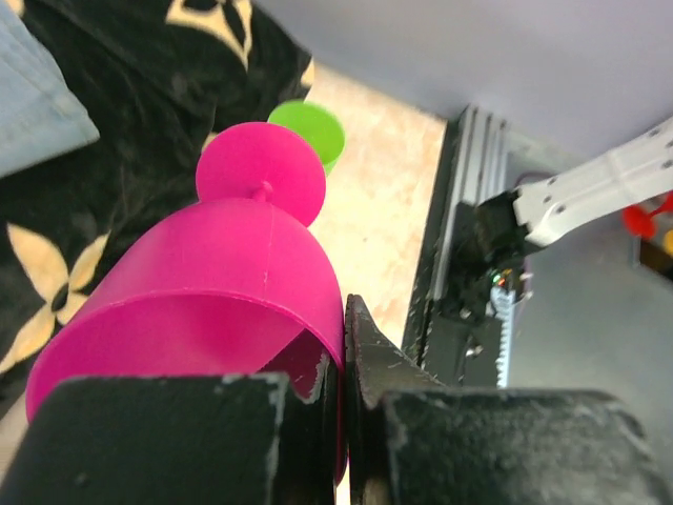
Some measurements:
the spot at pixel (545,263) camera range - 26.7 in
the spot at pixel (202,342)-the spot at pixel (302,77) closer to camera - The spot at pixel (202,342)
lens-to-spot at pixel (636,241) distance - 29.9 in
